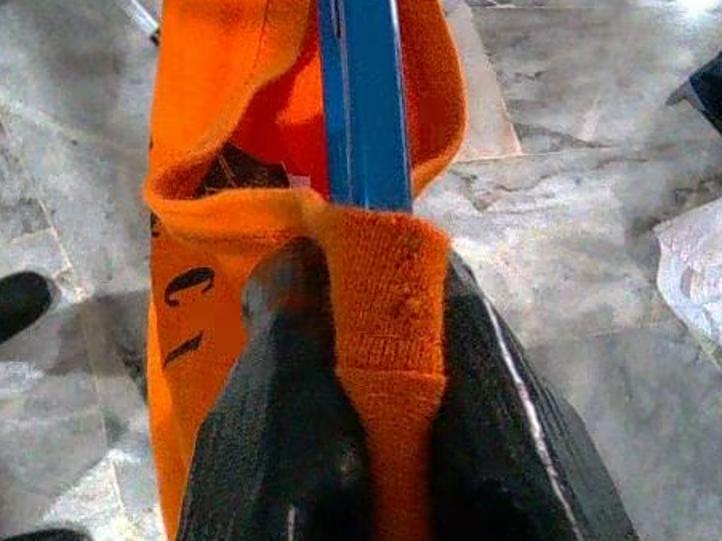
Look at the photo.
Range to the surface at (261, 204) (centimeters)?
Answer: It's about 9.4 centimeters away.
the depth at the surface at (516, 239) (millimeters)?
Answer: 960 millimeters, roughly.
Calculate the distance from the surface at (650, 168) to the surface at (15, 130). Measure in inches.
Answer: Somewhere around 37.5 inches.
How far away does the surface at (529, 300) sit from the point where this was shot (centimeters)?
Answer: About 93.4 centimeters from the camera.
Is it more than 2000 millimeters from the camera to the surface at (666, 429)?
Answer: No.
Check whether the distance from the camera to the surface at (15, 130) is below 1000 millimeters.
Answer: Yes.
